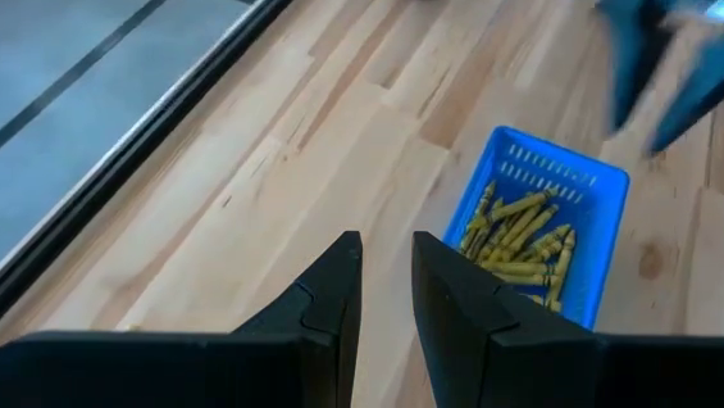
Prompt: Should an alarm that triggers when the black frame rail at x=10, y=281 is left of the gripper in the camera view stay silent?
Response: no

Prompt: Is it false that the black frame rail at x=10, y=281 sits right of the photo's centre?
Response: yes

